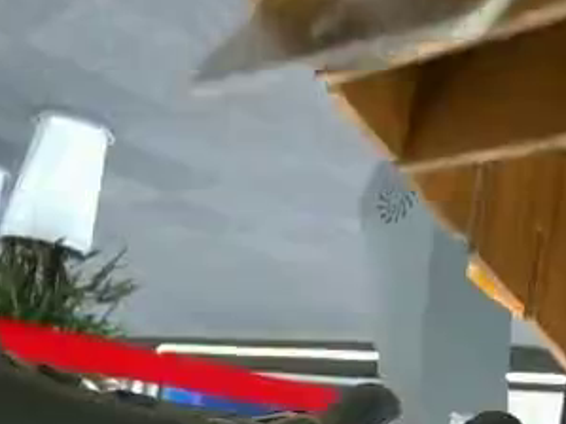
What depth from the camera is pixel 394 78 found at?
185 millimetres

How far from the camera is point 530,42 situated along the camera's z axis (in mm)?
167

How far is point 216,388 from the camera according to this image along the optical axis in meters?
1.30

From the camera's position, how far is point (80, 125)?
3.12m

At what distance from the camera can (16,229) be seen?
3013mm

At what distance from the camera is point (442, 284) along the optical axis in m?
1.24

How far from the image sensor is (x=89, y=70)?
259.6 centimetres

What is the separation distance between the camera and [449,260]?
1260 mm
